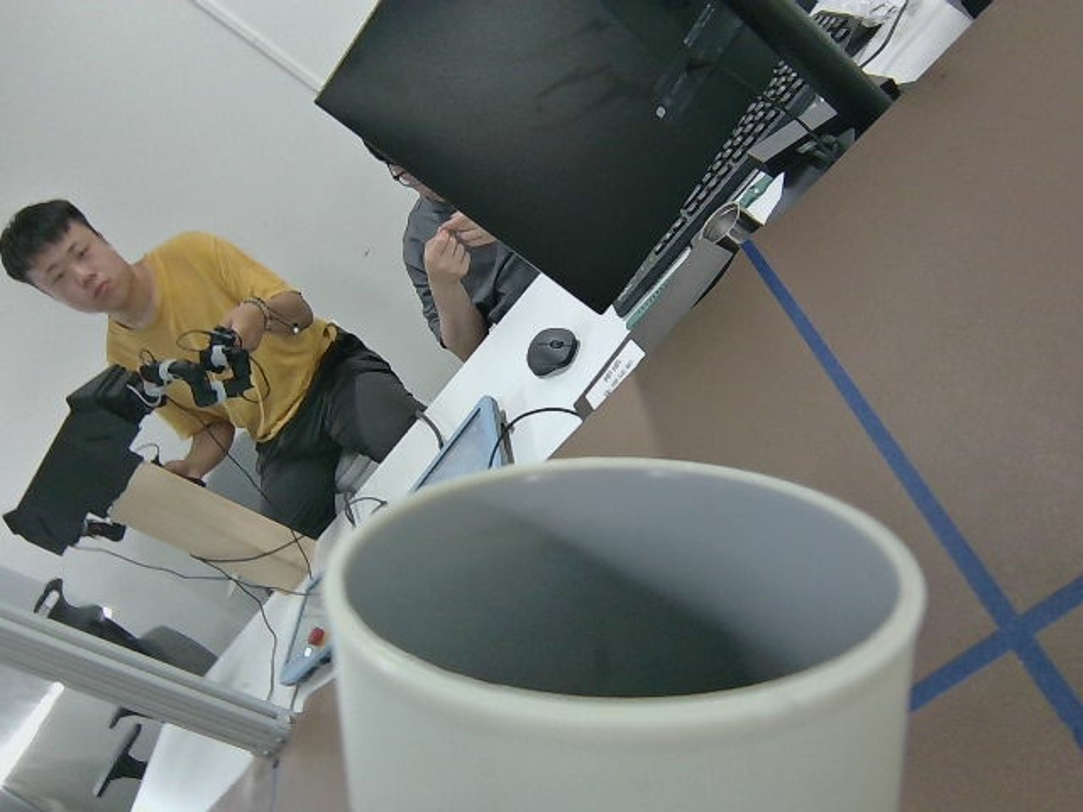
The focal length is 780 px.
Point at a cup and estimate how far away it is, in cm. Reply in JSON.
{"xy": [572, 635], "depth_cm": 14.9}
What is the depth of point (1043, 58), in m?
0.48
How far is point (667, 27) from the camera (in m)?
0.68
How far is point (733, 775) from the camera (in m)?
0.08
